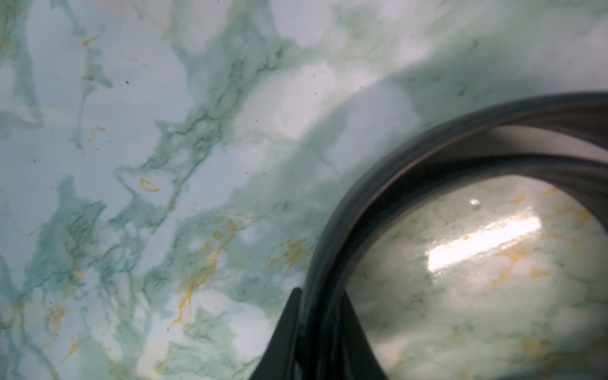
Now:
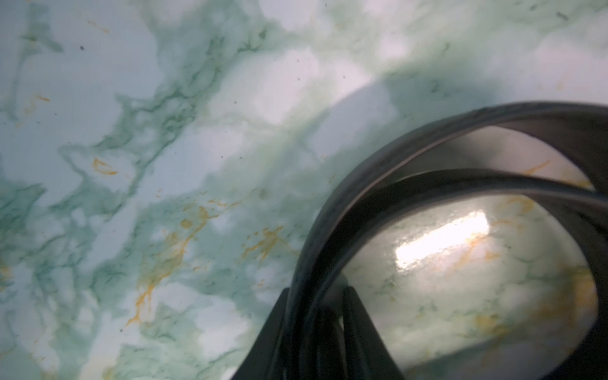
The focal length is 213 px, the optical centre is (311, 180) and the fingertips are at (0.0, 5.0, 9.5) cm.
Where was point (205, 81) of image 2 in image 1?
[229, 102]
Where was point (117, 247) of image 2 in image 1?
[162, 256]
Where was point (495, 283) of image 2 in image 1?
[544, 304]
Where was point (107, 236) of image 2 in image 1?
[153, 246]
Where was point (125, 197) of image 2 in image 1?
[166, 211]
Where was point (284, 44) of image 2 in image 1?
[300, 60]
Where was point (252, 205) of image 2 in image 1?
[276, 218]
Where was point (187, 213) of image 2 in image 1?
[218, 226]
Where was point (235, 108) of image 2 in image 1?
[256, 126]
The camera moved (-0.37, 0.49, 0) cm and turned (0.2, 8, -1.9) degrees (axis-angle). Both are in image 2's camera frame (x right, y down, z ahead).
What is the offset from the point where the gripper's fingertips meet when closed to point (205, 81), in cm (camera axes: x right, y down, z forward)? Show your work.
In image 1: (229, 102)
Lens distortion: small, but non-square pixels can throw off triangulation
Depth ≈ 8.1 cm
Right of the camera ≈ -4.1 cm
Down from the camera ≈ -3.5 cm
From the fingertips = (right, down, depth) - fingertips = (-4.1, -3.5, 8.1) - (0.0, 5.0, 9.5) = (-4.1, -8.5, -1.4) cm
Between the fingers? no
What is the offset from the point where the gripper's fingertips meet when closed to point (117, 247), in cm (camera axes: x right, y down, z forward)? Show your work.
In image 1: (162, 256)
Lens distortion: small, but non-square pixels can throw off triangulation
Depth ≈ 9.6 cm
Right of the camera = (x - centre x) · depth / focal length = (117 - 311) · 9.6 / 213 = -8.7 cm
Down from the camera = (y - centre y) · depth / focal length = (247 - 180) · 9.6 / 213 = 3.0 cm
From the fingertips = (right, down, depth) - fingertips = (-8.7, 3.0, 9.6) - (0.0, 5.0, 9.5) = (-8.7, -2.0, 0.1) cm
Between the fingers? no
